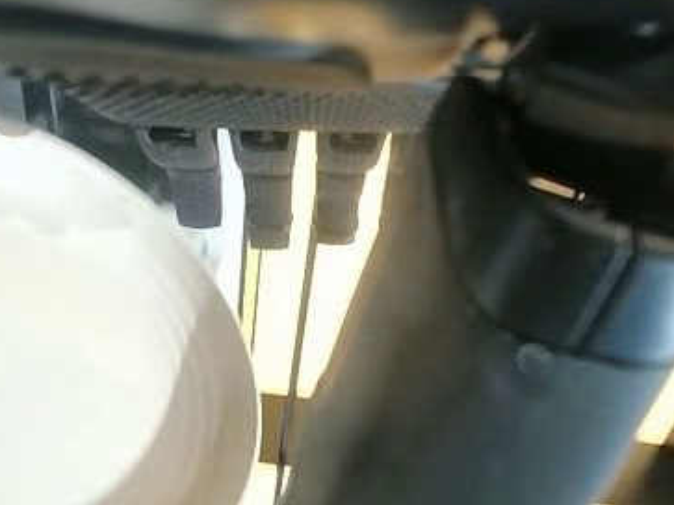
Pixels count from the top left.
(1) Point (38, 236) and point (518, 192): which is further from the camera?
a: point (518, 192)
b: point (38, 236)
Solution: b: point (38, 236)
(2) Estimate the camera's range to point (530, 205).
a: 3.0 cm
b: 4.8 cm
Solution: b: 4.8 cm
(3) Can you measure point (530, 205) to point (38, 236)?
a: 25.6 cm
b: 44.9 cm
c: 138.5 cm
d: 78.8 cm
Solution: a: 25.6 cm
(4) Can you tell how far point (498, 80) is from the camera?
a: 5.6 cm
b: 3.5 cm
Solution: a: 5.6 cm
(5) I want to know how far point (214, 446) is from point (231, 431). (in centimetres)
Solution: 0.9 cm
